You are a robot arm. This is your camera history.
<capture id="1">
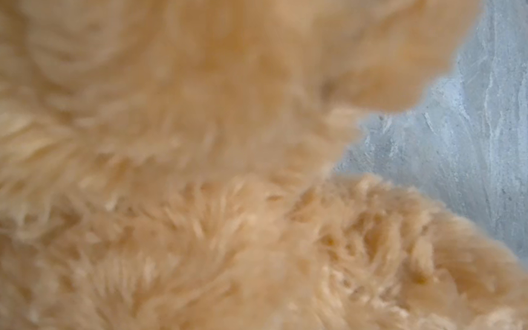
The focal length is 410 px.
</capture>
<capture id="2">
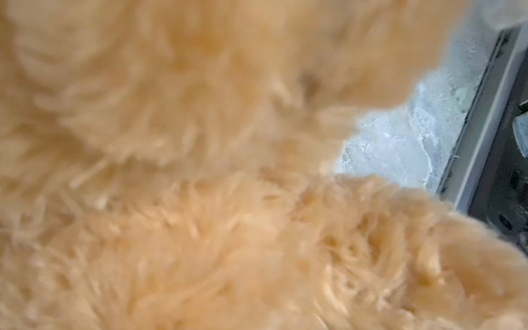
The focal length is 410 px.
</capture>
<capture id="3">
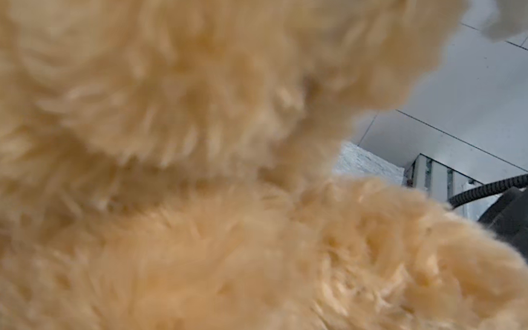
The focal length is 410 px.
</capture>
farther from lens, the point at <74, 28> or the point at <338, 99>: The point at <338, 99>.
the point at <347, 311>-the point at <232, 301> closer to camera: The point at <232, 301>.
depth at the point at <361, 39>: 7 cm.
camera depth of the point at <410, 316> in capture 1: 10 cm.
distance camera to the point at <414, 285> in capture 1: 11 cm.
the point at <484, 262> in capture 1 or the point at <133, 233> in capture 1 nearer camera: The point at <133, 233> in capture 1.
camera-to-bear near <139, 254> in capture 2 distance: 6 cm.
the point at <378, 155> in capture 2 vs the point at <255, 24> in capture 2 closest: The point at <255, 24> in capture 2.
